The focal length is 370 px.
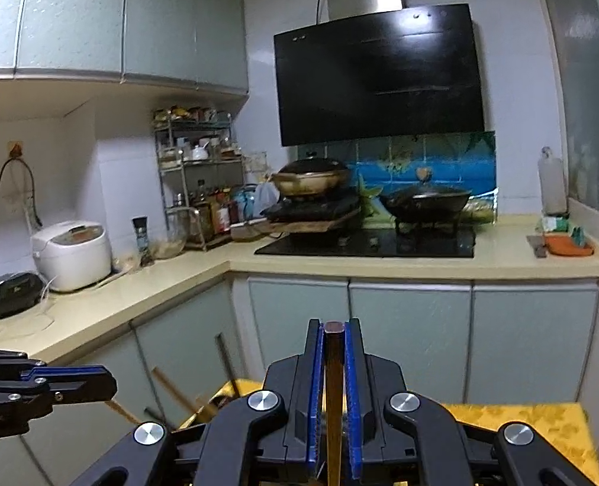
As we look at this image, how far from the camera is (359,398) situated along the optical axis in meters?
0.08

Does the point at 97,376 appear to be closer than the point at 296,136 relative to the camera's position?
Yes

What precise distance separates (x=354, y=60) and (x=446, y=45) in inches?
14.46

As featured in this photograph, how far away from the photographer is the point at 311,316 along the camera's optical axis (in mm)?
1161

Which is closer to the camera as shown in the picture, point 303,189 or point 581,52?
point 581,52

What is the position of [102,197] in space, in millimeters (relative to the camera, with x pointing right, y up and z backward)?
(-732, 165, -1205)

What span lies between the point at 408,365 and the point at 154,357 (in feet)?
2.49

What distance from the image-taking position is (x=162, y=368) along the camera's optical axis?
976 millimetres

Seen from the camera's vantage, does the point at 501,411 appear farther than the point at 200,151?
No

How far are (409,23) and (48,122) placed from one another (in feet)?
4.91

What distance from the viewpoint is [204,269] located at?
3.805ft

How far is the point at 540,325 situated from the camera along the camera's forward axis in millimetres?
833

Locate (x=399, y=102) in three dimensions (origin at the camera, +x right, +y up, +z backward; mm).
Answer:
(373, 536, -1277)

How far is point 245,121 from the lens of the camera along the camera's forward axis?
1.73 meters

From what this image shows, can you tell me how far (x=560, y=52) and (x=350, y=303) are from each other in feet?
4.02

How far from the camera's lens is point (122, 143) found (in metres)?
1.27

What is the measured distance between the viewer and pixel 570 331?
79.4cm

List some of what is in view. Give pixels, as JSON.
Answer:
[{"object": "dark chopstick", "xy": [332, 447]}]
